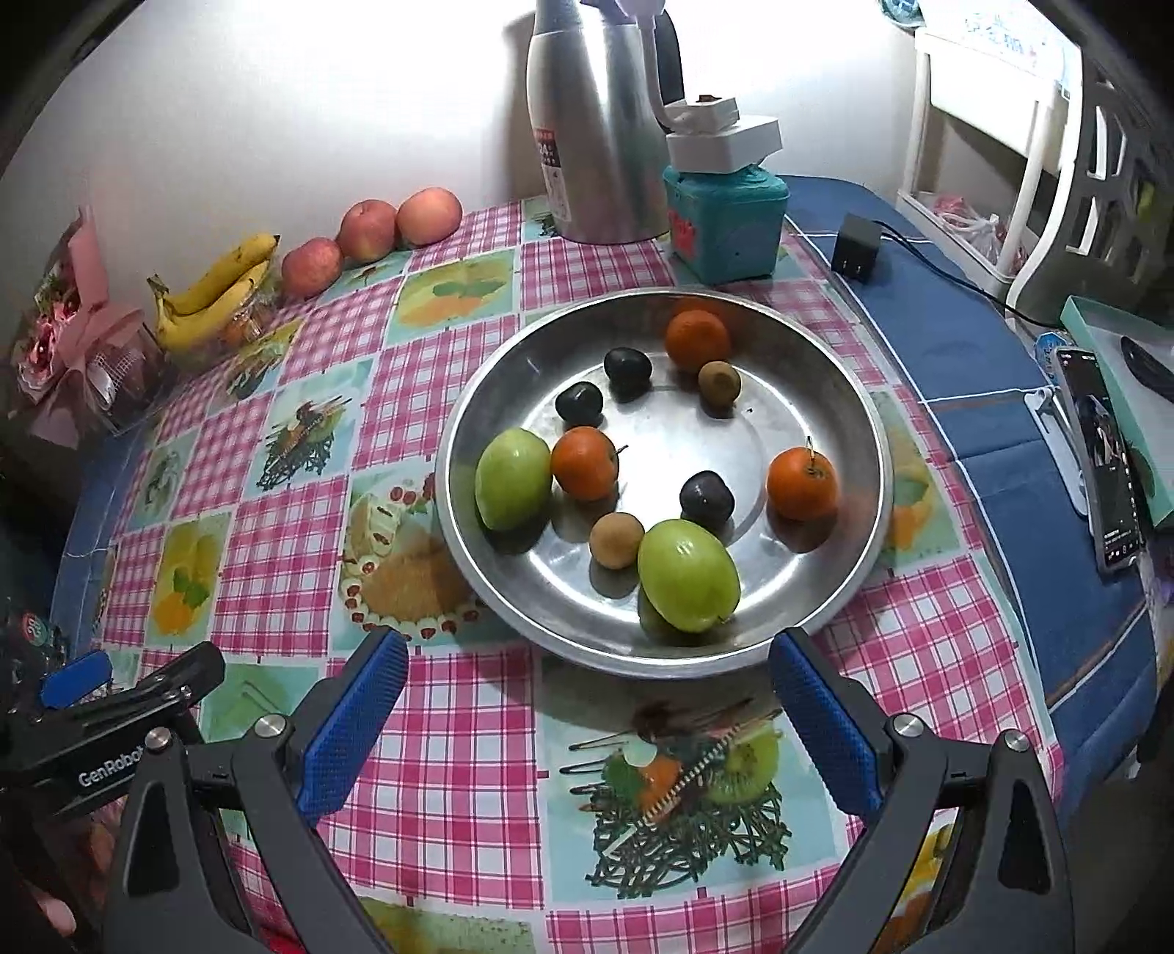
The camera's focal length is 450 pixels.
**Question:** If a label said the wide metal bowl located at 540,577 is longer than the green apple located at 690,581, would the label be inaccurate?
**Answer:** no

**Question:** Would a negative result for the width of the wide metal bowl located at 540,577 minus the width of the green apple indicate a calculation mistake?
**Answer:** yes

